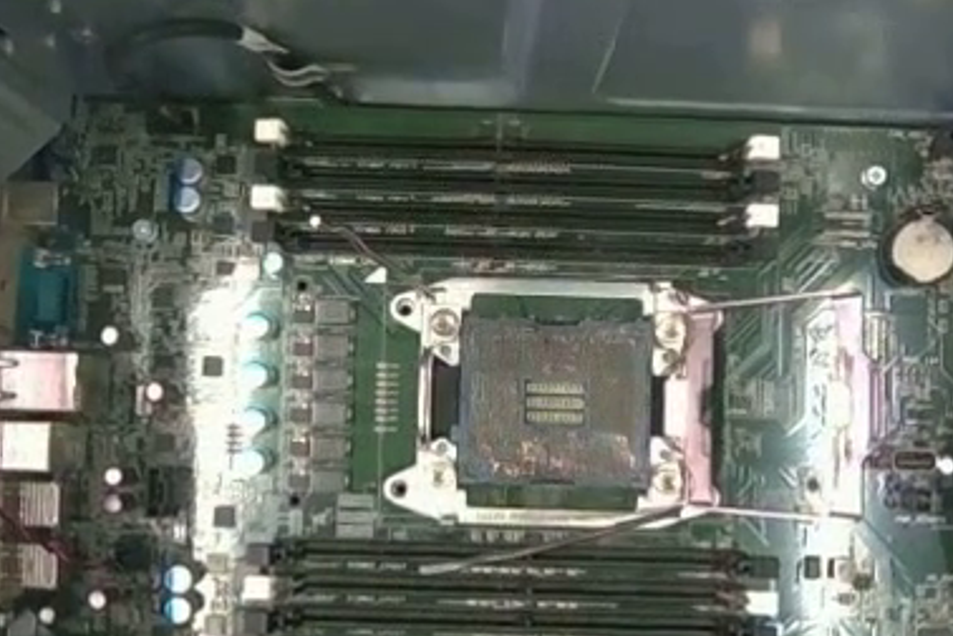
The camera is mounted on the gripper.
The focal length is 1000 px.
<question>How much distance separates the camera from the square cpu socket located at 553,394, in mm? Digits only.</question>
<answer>309</answer>
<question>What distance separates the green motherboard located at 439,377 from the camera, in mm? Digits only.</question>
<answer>310</answer>
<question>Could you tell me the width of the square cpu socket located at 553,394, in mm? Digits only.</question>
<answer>58</answer>
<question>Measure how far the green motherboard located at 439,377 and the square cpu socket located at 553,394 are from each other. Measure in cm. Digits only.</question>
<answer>3.5</answer>
